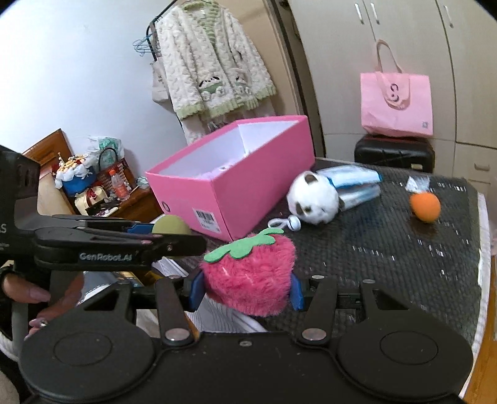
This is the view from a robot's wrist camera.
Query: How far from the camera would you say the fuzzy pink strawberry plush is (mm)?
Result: 117
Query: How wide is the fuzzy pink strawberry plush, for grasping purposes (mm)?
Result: 51
